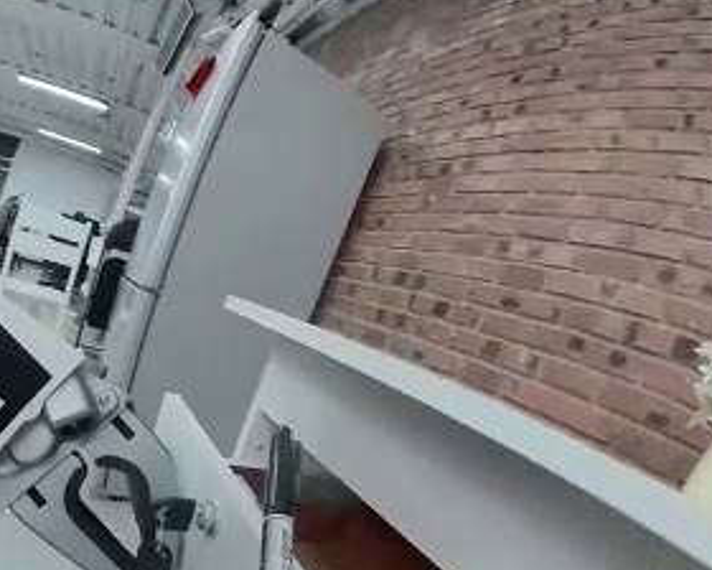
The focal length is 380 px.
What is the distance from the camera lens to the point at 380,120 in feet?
4.61

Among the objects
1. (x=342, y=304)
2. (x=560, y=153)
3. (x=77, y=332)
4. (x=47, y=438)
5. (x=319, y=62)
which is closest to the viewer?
(x=47, y=438)

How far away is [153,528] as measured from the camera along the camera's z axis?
0.582ft

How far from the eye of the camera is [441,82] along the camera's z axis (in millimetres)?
1412

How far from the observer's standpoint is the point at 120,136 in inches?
197.42

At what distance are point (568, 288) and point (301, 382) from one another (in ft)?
2.28

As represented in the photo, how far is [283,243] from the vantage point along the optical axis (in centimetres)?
122.5

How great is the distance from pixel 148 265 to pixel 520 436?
106.5cm

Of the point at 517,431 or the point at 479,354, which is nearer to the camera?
the point at 517,431

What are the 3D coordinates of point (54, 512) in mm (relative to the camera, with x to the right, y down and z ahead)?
(-166, 116, 144)

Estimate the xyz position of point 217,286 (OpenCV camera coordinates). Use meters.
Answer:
(-0.401, -0.009, 1.102)

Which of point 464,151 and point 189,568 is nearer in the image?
point 189,568

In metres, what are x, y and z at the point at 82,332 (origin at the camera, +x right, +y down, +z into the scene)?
(-1.504, 0.179, 1.818)

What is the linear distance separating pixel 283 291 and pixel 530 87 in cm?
94.4

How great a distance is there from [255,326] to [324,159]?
58.1cm

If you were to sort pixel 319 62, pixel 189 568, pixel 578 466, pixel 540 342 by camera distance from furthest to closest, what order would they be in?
pixel 319 62 → pixel 540 342 → pixel 189 568 → pixel 578 466

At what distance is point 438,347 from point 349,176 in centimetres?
67.5

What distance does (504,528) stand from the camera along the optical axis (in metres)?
0.16

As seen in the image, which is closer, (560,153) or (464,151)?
(560,153)

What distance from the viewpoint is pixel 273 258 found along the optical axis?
1.21 meters

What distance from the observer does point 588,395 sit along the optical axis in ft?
2.22

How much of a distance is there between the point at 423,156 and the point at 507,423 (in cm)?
129.4

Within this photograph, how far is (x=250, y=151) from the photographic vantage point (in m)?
1.12
